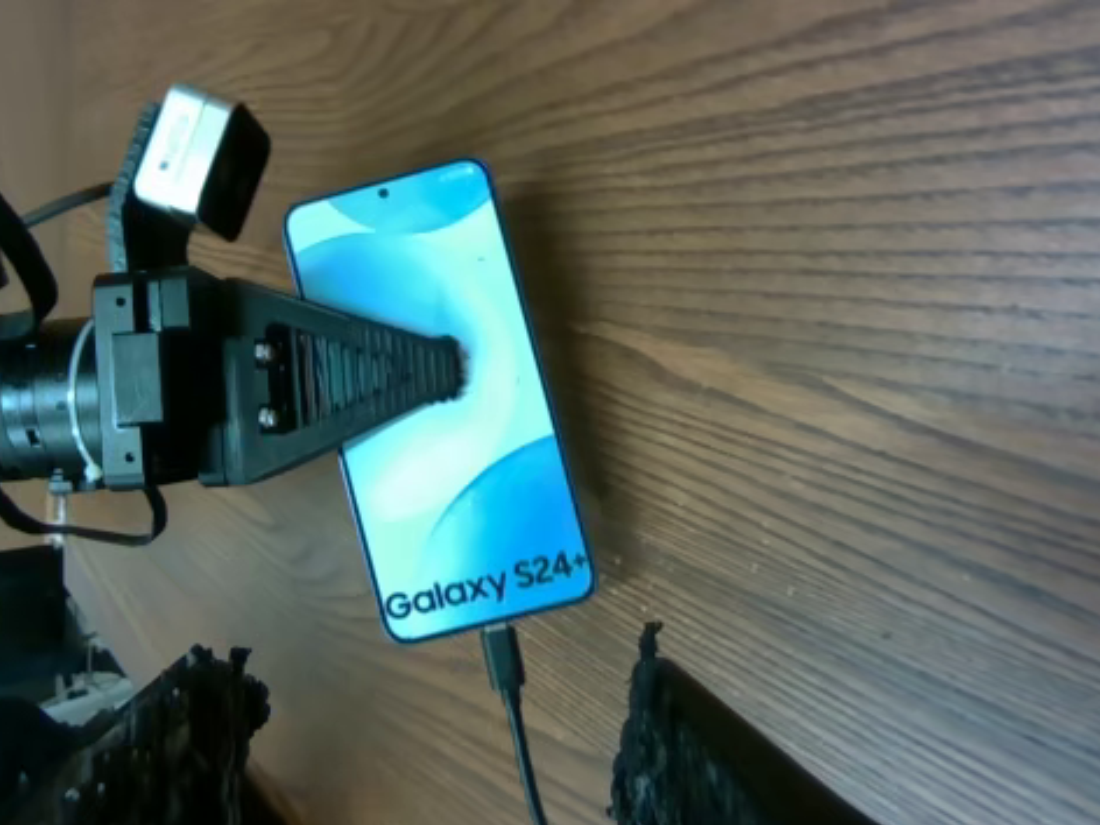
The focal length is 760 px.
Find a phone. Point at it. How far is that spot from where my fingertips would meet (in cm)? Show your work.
Where the fingertips would meet: pixel (441, 694), depth ~ 9.5 cm
Phone: pixel (399, 255), depth ~ 26.2 cm
Forward = object depth - fingertip depth = 26.2 - 9.5 = 16.7 cm
Right of the fingertips ~ -1.5 cm
Down from the fingertips ~ -9.1 cm
Total distance = sqrt(forward**2 + right**2 + down**2) = sqrt(16.7**2 + (-1.5)**2 + (-9.1)**2) = 19.1 cm
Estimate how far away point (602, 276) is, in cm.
28.2
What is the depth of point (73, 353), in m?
0.242
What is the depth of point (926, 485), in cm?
20.7
